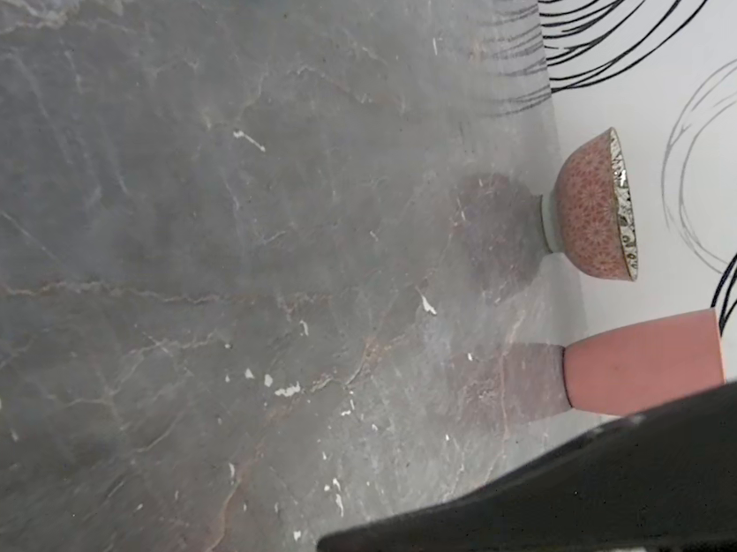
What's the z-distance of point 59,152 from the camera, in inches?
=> ~4.8 in.
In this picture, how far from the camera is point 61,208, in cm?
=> ~12.0 cm.
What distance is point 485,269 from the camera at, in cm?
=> ~38.2 cm.
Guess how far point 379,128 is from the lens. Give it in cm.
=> ~27.8 cm.
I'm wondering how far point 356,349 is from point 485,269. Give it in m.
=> ~0.177 m.
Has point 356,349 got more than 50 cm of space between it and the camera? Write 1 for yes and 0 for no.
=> 0
